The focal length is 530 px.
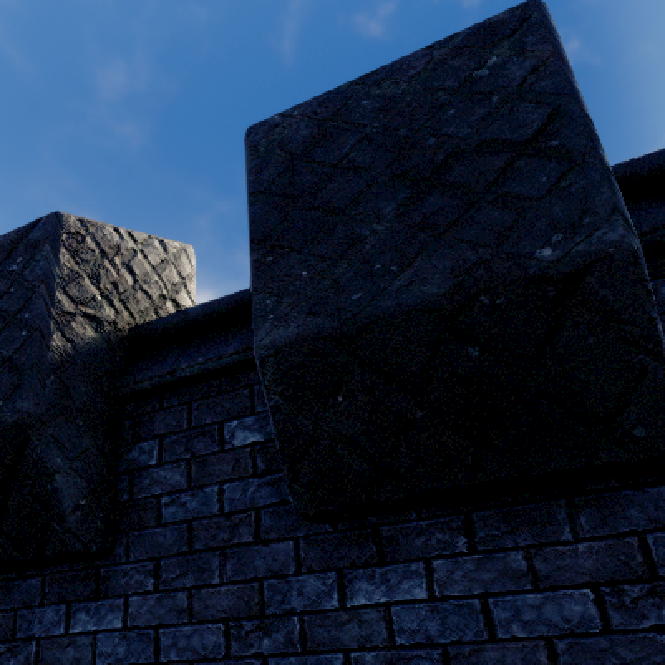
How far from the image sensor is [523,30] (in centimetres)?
214

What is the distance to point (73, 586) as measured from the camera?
2585mm

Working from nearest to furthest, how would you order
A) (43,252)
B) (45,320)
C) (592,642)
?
(592,642) → (45,320) → (43,252)

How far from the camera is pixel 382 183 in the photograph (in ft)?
6.98

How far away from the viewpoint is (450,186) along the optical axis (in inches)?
78.6

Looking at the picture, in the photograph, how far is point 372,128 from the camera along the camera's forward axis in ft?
7.40

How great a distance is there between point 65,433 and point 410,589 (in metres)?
1.75

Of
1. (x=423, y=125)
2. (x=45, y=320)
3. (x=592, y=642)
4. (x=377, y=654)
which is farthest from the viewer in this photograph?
(x=45, y=320)

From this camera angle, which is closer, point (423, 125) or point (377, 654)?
point (377, 654)

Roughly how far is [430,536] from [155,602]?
1.34 m

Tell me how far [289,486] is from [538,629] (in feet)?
3.33

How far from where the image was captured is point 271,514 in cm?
231

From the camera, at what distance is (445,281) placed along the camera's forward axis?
1.85 m

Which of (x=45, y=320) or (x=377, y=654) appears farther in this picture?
(x=45, y=320)

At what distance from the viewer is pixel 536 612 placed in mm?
1782

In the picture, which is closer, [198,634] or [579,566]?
[579,566]

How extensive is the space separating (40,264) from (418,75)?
2.06 meters

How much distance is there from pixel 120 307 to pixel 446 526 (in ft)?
7.32

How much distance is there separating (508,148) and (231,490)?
72.5 inches

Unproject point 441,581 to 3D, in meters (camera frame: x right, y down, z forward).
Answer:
(0.41, 0.94, 1.94)

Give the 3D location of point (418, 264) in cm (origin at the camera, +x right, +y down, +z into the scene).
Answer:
(31, -24, 192)

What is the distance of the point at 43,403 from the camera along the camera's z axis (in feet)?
8.04

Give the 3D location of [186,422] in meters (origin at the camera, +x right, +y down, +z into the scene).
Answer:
(-0.75, 0.47, 2.69)
